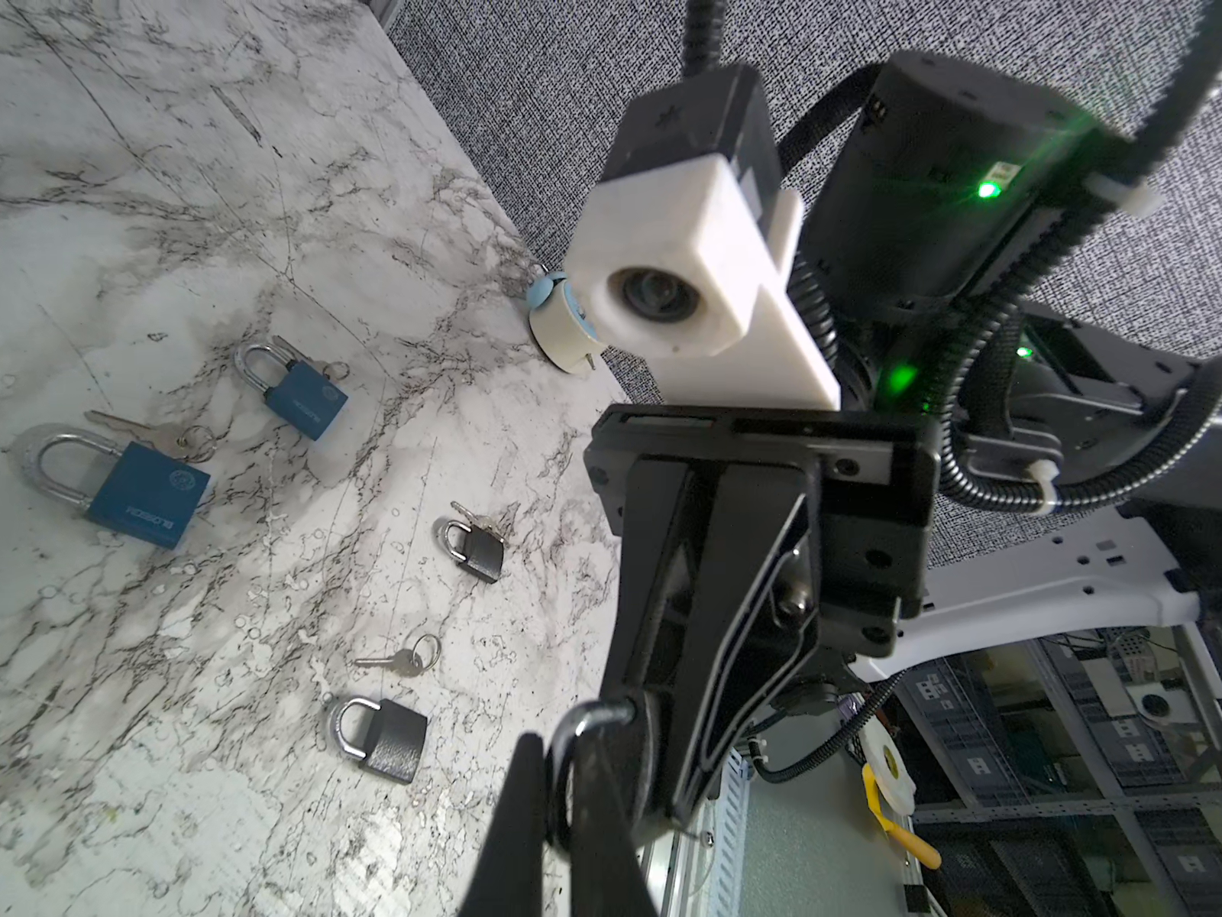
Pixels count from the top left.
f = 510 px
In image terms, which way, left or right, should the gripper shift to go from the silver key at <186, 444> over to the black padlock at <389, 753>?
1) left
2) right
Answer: 2
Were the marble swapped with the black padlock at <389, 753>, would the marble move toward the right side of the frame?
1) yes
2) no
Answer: 1
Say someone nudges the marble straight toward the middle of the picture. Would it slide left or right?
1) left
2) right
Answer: 2
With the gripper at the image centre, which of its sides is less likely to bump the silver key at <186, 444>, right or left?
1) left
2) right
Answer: 2
